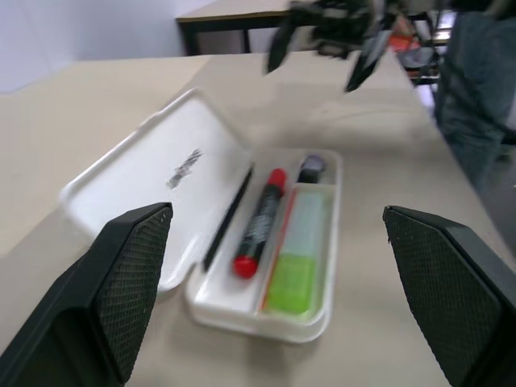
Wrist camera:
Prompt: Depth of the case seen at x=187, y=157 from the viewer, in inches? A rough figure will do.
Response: Approx. 10 in.

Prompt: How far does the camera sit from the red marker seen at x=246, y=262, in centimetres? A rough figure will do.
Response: Approx. 22 cm.

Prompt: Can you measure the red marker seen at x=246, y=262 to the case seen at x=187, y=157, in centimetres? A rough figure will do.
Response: Approx. 10 cm.

